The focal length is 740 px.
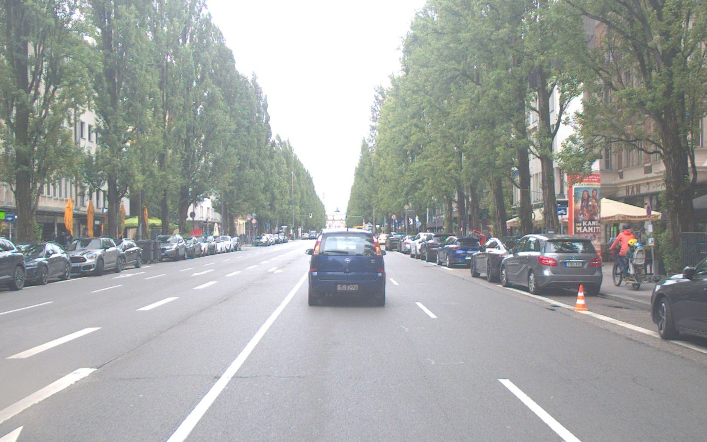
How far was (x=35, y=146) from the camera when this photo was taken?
37.9 m

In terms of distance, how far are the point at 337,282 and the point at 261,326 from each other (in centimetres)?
307

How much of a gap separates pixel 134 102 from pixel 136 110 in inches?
29.9

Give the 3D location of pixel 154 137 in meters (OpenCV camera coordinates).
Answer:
(-16.42, -6.55, 60.99)

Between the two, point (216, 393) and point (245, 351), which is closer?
point (216, 393)

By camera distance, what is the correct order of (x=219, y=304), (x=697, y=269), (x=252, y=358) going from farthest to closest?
(x=219, y=304), (x=697, y=269), (x=252, y=358)

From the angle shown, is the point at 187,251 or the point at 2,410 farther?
the point at 187,251

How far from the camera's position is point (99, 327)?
40.5 ft

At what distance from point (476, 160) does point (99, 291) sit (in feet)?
83.4

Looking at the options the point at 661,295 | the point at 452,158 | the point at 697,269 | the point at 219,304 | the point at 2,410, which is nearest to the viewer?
the point at 2,410

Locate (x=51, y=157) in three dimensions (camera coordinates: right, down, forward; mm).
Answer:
(-15215, -3054, 37265)

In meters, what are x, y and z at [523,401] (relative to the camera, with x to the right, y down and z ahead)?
(1.59, 1.61, 6.91)

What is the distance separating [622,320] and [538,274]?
18.8ft

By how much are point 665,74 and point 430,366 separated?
668 inches

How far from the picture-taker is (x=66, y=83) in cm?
3673

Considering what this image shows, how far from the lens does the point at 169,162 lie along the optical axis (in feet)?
200

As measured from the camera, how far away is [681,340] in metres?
10.9

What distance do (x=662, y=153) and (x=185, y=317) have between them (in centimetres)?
1681

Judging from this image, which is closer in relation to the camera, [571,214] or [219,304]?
[219,304]

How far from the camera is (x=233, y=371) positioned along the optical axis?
323 inches

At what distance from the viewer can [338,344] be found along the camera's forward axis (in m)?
10.3

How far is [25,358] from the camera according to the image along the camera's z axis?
923 cm

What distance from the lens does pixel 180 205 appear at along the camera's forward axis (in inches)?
2950
